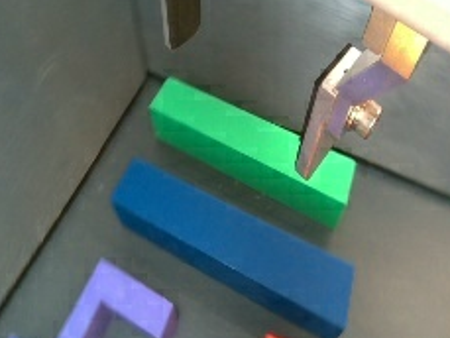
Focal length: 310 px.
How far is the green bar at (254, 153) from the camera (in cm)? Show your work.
True span ≈ 19.8 cm
Opposite edges: (150, 106), (349, 196)
Apparent span = √((349 − 150)² + (196 − 106)²) = 218 px
Depth = focal length × true span / apparent span = 310 × 19.8 / 218 = 28.2 cm
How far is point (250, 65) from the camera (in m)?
0.34
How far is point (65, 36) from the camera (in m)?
0.32
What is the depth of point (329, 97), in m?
0.12
